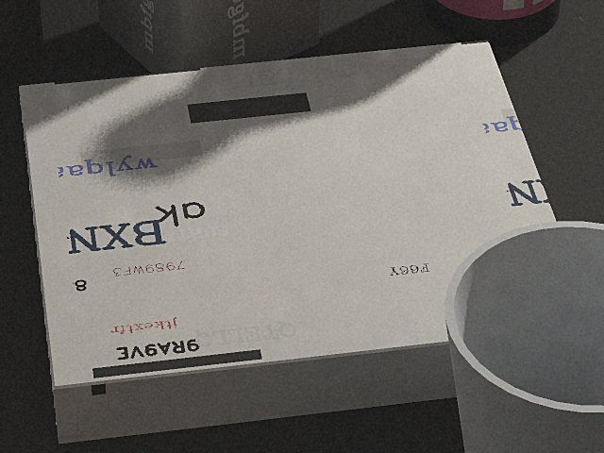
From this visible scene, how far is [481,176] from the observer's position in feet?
2.83

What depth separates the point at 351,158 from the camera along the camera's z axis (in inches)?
34.21

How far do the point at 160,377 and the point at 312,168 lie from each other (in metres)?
0.12

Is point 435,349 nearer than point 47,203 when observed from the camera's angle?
Yes

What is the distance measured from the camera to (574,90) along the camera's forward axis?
3.112ft

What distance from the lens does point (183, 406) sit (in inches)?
31.18

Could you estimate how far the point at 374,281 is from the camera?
2.678 feet

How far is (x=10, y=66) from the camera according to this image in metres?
0.95

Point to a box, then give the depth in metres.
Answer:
(265, 232), 0.836 metres

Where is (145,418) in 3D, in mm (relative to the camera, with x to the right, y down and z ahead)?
(-55, 68, 793)

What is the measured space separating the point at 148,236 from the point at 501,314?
148mm

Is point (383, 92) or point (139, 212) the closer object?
point (139, 212)

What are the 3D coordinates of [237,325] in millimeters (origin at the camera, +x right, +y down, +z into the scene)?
(-23, 35, 799)

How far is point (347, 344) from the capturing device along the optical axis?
2.598 ft

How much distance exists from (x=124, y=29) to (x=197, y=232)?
15.6 cm

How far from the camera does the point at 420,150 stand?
872mm

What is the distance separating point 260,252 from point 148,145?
76 millimetres
